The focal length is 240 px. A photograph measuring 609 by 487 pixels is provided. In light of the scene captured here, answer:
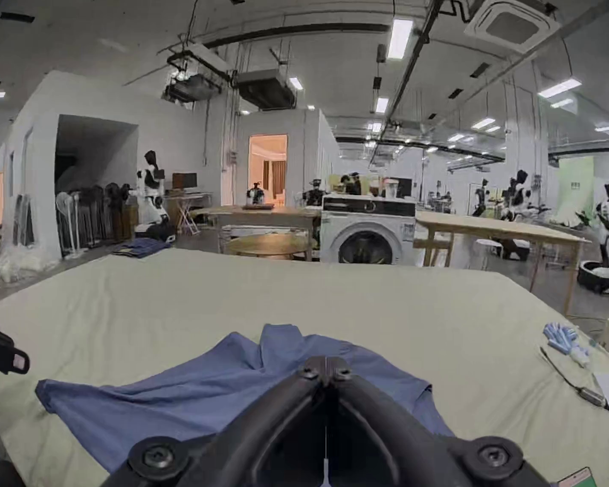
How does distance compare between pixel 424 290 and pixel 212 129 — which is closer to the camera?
pixel 424 290

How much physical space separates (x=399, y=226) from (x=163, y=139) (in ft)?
18.182

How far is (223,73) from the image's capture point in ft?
15.204

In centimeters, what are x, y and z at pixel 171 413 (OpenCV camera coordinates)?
(-20.1, 24.3, 26.2)

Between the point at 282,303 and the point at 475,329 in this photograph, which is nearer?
the point at 475,329

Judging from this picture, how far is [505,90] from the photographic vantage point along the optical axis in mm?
4162

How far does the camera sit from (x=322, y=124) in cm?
629.7

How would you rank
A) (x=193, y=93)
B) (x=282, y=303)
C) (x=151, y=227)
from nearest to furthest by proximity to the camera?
1. (x=282, y=303)
2. (x=151, y=227)
3. (x=193, y=93)

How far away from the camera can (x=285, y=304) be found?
0.668 metres

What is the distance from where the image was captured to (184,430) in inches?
9.41

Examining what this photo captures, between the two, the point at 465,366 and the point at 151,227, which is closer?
the point at 465,366

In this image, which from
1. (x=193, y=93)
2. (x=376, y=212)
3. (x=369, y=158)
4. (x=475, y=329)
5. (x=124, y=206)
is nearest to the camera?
(x=475, y=329)

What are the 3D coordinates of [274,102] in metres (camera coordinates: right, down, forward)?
(-0.798, -3.548, 5.423)

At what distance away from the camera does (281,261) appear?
1.093 metres

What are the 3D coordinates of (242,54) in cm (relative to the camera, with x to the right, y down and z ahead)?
(-174.8, -497.5, 501.9)

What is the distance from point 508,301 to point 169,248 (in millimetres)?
1577

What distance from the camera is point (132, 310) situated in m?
0.558

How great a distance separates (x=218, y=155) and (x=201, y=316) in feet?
20.024

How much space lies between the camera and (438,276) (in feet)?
2.928

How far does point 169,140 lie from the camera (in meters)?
4.847

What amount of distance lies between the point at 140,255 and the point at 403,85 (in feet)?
20.603

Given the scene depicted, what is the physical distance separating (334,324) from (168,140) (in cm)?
598.9

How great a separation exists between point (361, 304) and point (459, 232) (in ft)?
3.422
